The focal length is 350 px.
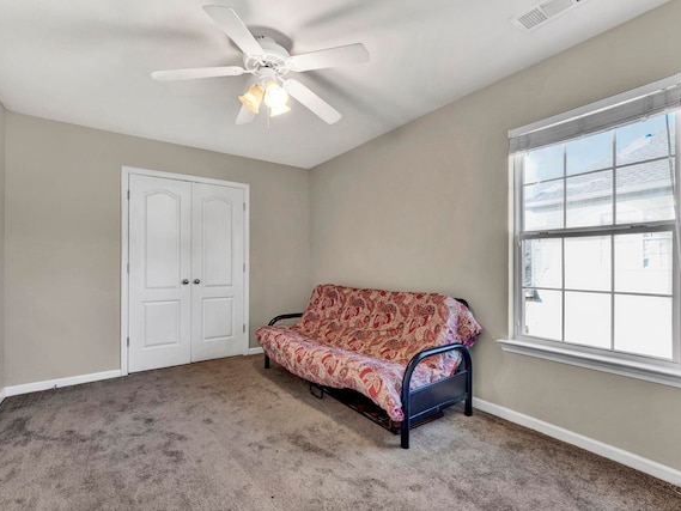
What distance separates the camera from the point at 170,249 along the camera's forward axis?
3822mm

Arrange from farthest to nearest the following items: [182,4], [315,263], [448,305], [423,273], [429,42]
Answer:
[315,263], [423,273], [448,305], [429,42], [182,4]

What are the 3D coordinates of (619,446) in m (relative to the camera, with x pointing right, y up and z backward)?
(1.57, -1.08, -1.99)

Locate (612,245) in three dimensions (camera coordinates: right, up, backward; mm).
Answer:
(1600, 57, -2081)

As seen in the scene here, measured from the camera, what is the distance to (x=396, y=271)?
11.4 feet

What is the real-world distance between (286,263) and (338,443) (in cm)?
277

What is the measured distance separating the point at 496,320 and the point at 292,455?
66.4 inches

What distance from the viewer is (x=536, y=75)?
240 centimetres

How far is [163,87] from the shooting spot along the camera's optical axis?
8.74 feet

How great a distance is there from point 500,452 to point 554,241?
138 centimetres

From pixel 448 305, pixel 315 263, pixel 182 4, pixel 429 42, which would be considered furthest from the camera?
pixel 315 263

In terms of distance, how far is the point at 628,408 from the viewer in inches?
77.2

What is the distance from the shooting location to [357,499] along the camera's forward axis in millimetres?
1711

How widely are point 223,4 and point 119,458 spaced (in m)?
2.59

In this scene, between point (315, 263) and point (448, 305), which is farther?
point (315, 263)

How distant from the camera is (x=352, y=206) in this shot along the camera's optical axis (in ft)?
13.4

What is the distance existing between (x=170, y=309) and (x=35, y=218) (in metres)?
1.45

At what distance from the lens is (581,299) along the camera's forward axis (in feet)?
7.31

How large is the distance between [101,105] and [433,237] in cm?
304

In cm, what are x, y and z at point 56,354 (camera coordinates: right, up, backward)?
(-261, -91, -323)

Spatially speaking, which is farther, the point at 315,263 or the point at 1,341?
the point at 315,263

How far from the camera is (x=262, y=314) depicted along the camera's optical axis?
14.7ft
